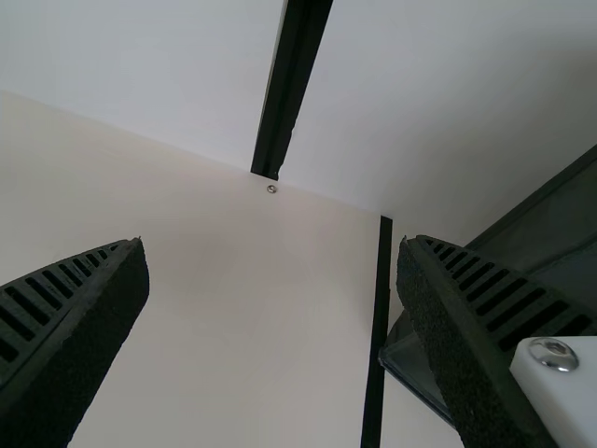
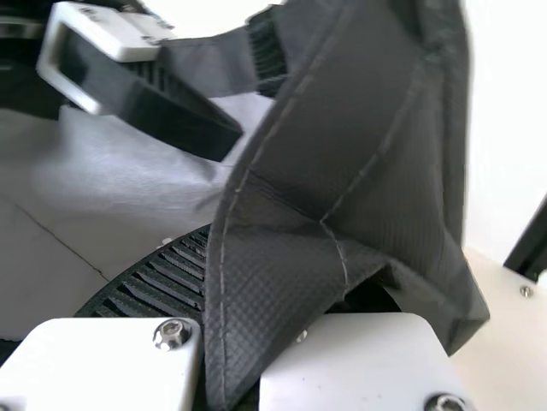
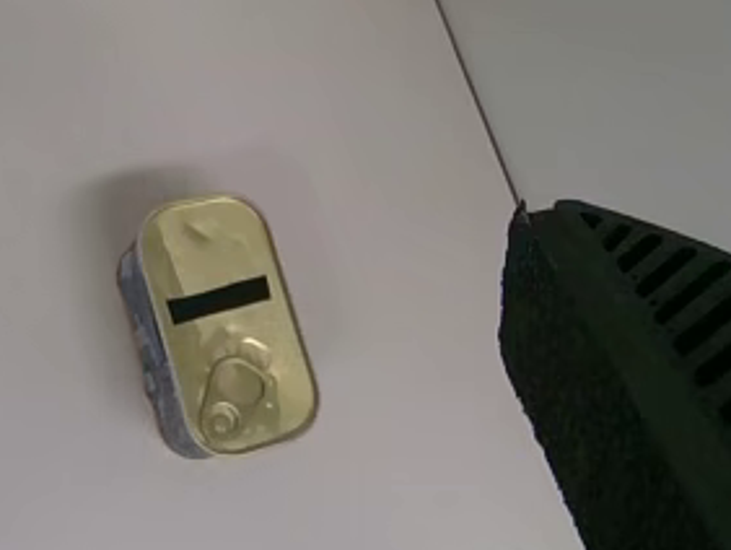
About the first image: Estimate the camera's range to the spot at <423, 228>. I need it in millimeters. I'd estimate 531 mm.
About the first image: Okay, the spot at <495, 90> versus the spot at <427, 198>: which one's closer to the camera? Should be the spot at <495, 90>.
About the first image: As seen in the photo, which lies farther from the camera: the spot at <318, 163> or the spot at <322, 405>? That's the spot at <318, 163>.
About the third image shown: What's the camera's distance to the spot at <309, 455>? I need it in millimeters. Roughly 452 mm.
